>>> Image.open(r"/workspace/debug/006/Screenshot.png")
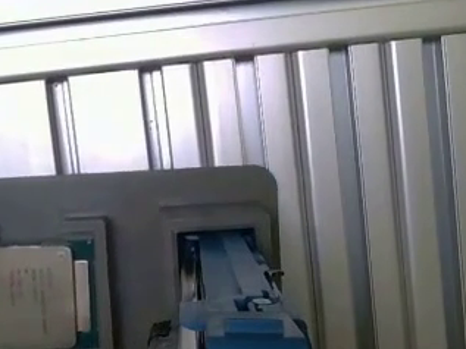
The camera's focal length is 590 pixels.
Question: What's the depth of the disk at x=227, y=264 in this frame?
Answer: about 17.9 cm

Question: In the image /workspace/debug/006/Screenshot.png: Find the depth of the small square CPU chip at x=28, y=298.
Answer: about 22.1 cm

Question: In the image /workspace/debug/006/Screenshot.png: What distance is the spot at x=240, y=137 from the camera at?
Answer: about 24.8 cm

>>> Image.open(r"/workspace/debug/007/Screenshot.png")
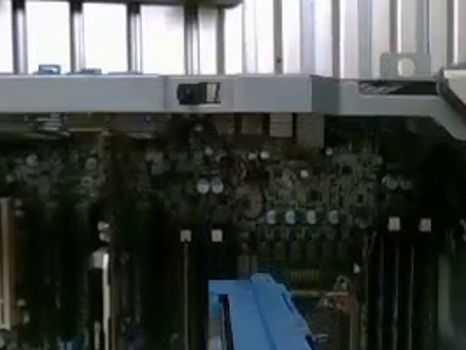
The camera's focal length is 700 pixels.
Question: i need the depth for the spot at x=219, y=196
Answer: about 46.1 cm

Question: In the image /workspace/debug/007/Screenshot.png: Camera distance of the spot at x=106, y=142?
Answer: about 45.2 cm

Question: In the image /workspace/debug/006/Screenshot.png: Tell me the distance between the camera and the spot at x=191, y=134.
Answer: about 24.5 cm

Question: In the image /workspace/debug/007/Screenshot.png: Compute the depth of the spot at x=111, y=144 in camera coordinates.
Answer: about 45.1 cm

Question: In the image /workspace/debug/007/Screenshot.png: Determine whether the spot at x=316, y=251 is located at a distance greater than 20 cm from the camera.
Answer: yes

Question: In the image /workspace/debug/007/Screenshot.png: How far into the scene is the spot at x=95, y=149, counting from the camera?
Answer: about 45.9 cm

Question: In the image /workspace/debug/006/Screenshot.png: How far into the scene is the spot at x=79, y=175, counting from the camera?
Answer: about 23.6 cm

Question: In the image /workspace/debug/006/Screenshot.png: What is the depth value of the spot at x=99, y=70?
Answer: about 24.1 cm

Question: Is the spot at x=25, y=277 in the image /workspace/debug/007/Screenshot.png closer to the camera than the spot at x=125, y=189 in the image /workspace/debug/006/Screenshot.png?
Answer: no

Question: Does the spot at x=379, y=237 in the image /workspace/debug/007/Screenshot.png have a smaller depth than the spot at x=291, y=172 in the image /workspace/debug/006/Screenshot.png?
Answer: no

